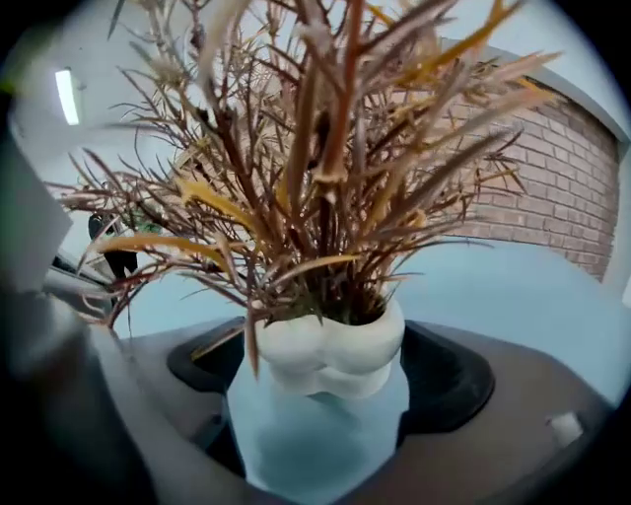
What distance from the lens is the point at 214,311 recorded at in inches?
7.05

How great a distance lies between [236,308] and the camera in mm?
186
